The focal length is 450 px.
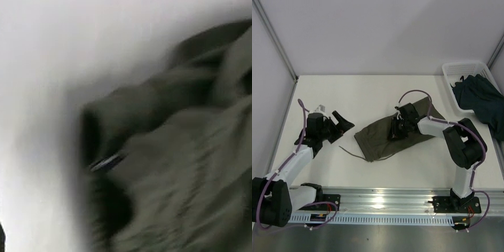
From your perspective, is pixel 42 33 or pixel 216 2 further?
pixel 216 2

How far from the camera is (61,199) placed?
23.9cm

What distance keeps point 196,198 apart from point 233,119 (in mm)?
57

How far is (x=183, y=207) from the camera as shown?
0.290 metres

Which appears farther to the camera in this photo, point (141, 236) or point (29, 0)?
point (141, 236)

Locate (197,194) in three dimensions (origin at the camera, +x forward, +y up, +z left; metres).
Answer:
(0.294, -0.045, -0.046)

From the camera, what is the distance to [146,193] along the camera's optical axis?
247 mm

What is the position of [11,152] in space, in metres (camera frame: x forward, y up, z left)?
(0.217, -0.013, 0.056)

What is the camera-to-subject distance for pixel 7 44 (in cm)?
21.1

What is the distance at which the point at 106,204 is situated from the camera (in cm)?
25.1

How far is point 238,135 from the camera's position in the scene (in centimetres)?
31.1

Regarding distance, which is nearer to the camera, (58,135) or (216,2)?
(58,135)

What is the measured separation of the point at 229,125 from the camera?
0.293m

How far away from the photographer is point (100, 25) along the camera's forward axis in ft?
0.806

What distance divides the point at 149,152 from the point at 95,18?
7.7 cm

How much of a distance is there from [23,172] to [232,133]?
0.484 feet

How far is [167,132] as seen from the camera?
10.28 inches

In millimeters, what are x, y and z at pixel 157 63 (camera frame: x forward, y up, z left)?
(278, 37, -18)

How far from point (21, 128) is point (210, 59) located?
5.41 inches

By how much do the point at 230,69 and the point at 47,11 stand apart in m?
0.125

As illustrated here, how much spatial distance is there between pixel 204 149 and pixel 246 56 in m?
0.074
